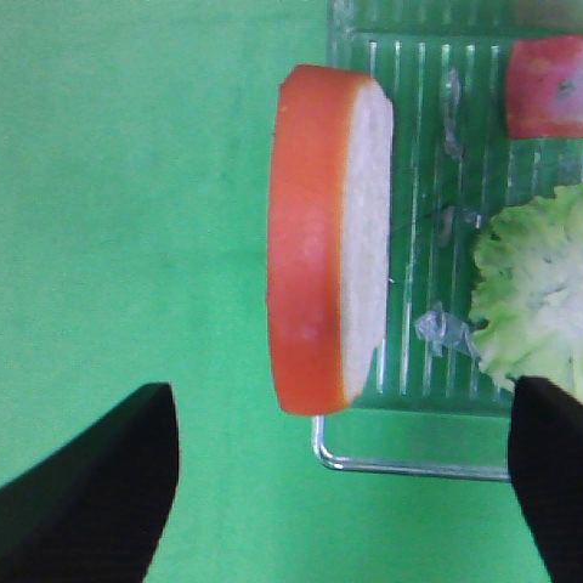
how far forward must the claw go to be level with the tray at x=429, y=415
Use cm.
The along-axis distance from the fingertips to the tray at x=429, y=415 works out to 14.1 cm.
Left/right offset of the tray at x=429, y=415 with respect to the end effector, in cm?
Compared with the fingertips, the tray at x=429, y=415 sits off to the side by 4.4 cm to the right.
